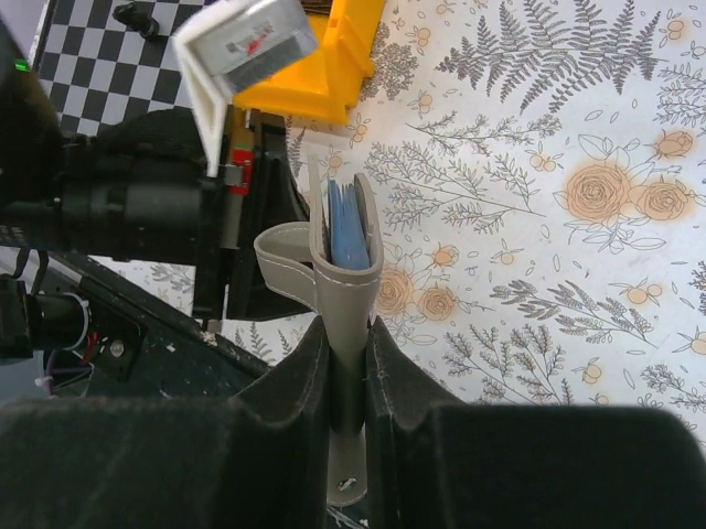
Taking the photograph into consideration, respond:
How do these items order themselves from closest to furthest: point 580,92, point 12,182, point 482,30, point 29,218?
point 12,182
point 29,218
point 580,92
point 482,30

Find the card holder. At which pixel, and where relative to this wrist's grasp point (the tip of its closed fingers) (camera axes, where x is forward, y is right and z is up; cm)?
(344, 276), offset (-4.9, -0.1, 1.8)

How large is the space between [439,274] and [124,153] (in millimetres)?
241

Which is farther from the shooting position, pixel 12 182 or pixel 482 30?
pixel 482 30

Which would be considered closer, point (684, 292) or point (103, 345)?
point (684, 292)

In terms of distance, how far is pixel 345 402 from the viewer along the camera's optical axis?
119mm

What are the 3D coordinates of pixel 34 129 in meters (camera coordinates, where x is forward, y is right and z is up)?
(0.142, -0.106, 0.046)

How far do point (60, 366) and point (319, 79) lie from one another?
0.46 m

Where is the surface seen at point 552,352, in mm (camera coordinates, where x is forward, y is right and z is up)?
(314, 145, -61)

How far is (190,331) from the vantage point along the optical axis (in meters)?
0.45

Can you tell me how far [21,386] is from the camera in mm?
559

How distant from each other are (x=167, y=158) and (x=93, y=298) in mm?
380

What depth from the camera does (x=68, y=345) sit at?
47.7 cm

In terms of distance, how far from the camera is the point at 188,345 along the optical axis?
1.477 feet

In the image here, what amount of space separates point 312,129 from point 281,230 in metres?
0.26

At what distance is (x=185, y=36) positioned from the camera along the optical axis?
0.15 m

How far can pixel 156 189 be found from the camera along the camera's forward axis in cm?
18.9

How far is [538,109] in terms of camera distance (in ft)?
1.08
